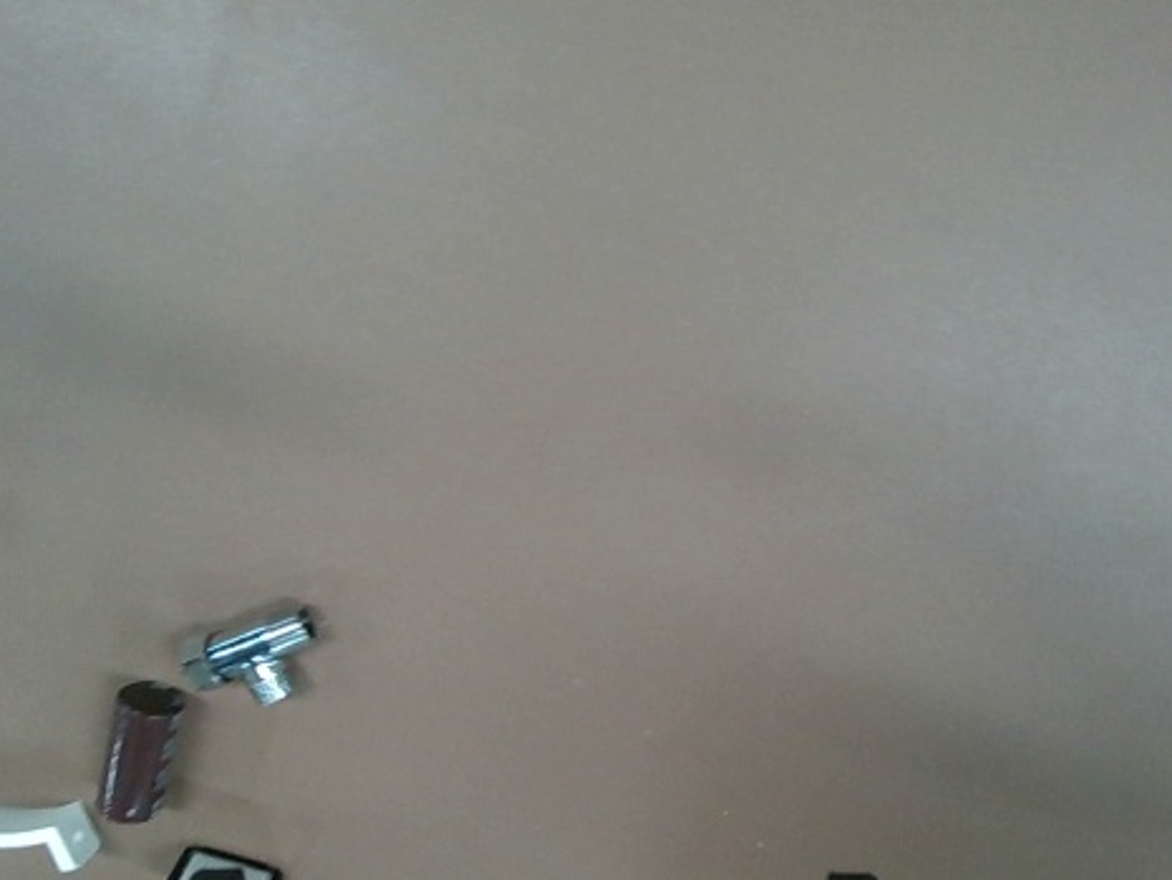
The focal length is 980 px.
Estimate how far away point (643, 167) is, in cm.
39.4
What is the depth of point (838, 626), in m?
0.456
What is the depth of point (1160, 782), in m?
0.483
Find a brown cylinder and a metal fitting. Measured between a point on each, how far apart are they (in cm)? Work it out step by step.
Brown cylinder: pixel (149, 709), depth ≈ 44.3 cm
Metal fitting: pixel (245, 654), depth ≈ 43.7 cm
Difference in the image plane ≈ 5.3 cm
Depth difference = 44.3 - 43.7 = 0.6 cm
Total distance = sqrt(difference in the image plane^2 + depth difference^2) = sqrt(5.3^2 + 0.6^2) = 5.3 cm
